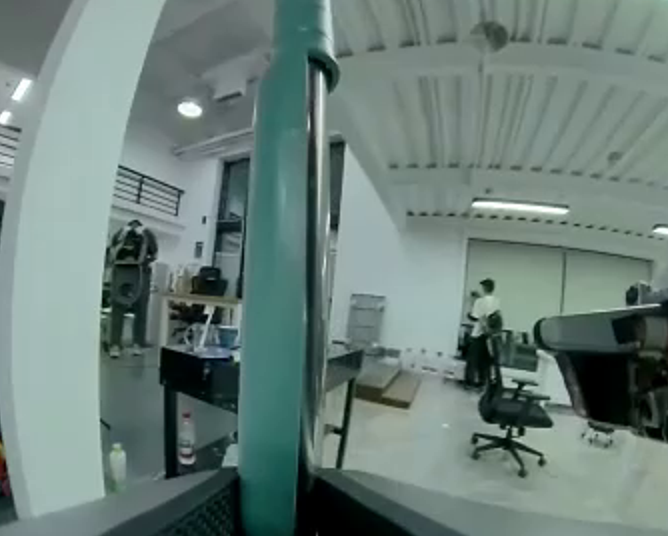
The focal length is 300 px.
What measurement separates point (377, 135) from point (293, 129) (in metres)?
3.289

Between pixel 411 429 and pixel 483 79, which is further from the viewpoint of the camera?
pixel 411 429

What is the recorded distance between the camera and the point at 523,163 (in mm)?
3135

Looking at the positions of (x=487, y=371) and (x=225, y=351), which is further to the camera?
(x=487, y=371)

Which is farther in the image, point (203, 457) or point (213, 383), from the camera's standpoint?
point (203, 457)

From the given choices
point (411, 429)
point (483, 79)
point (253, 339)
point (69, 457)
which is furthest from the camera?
point (411, 429)

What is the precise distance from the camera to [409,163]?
3608mm

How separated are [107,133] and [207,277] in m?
3.418

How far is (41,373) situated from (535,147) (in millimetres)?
3816

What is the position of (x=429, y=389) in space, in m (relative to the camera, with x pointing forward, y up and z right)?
(4.183, -1.718, 1.441)

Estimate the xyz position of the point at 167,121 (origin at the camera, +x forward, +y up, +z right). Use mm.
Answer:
(6258, 3617, -3720)

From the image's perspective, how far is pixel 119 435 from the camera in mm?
1114

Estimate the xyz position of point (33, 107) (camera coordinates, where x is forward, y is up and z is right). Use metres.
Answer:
(0.482, 0.432, -0.677)

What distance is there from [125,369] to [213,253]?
474.1cm

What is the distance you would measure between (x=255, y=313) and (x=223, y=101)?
264.51 inches

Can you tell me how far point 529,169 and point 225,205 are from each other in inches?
238.13

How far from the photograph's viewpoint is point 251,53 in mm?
5009

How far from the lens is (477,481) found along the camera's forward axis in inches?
67.75

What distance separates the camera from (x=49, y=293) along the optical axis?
1.521 ft

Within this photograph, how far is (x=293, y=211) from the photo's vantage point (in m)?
0.099

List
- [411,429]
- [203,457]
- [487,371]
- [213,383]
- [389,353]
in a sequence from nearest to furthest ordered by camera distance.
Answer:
[213,383]
[203,457]
[411,429]
[487,371]
[389,353]

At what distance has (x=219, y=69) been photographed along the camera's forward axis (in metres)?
5.309

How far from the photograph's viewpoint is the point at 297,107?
4.35 inches
